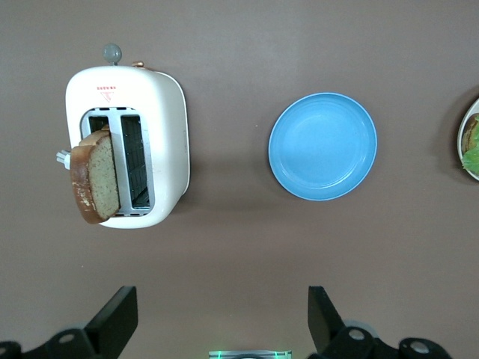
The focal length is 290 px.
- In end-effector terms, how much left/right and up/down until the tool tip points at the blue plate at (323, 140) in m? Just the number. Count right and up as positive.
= [0.16, 0.11]
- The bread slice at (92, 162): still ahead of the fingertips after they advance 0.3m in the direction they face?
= no
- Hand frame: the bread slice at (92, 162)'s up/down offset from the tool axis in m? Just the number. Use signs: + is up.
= 0.07
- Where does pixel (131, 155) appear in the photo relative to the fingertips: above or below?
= above
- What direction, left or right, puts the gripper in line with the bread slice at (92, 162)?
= left
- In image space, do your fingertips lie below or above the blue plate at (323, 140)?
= below
